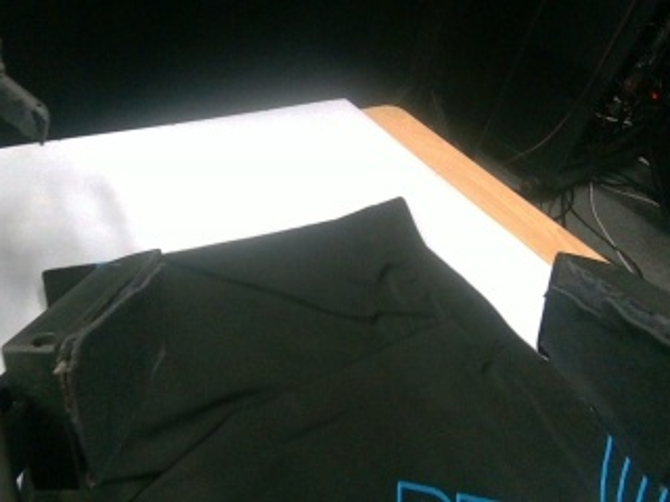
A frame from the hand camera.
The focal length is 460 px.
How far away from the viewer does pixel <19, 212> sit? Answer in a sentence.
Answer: Pixel <19, 212> sits 38.9cm from the camera.
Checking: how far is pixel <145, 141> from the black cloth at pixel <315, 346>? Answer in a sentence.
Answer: The segment joining pixel <145, 141> and the black cloth at pixel <315, 346> has a length of 32.7cm.
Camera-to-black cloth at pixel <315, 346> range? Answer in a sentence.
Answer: The depth of the black cloth at pixel <315, 346> is 32.7cm.
